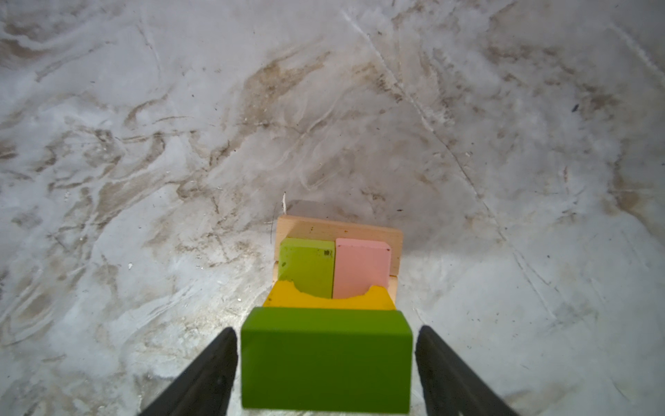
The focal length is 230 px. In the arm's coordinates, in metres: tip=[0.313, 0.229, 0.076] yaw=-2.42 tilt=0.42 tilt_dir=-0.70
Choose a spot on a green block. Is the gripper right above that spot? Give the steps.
Green block: at (326, 360)
Spot straight below the gripper: (324, 339)
Error right in the picture: about 0.002 m
Error up in the picture: about 0.001 m
Picture right, in the arm's axes = (cos(yaw), sin(yaw)) = (cos(-2.42), sin(-2.42)) = (-0.751, -0.661)
Picture up, in the arm's axes = (-sin(yaw), cos(yaw)) = (0.661, -0.751)
Move = error right * picture right + error up * picture up = 0.002 * (-0.751, -0.661) + 0.001 * (0.661, -0.751) = (-0.001, -0.002) m
Goal = tip + move = (0.313, 0.229) + (-0.001, -0.002) = (0.312, 0.227) m
Length of the move = sqrt((-0.001)^2 + (-0.002)^2) = 0.002 m
Lined up (within 0.02 m)? 0.002 < 0.02, so yes
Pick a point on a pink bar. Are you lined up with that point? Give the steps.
Pink bar: at (361, 256)
Spot straight below the gripper: (324, 339)
Error right in the picture: about 0.017 m
Error up in the picture: about 0.024 m
Picture right, in the arm's axes = (cos(yaw), sin(yaw)) = (cos(-2.42), sin(-2.42)) = (-0.751, -0.661)
Picture up, in the arm's axes = (-sin(yaw), cos(yaw)) = (0.661, -0.751)
Move = error right * picture right + error up * picture up = 0.017 * (-0.751, -0.661) + 0.024 * (0.661, -0.751) = (0.003, -0.029) m
Goal = tip + move = (0.313, 0.229) + (0.003, -0.029) = (0.316, 0.200) m
Length of the move = sqrt(0.003^2 + (-0.029)^2) = 0.029 m
Lined up (within 0.02 m)? 0.029 >= 0.02, so no
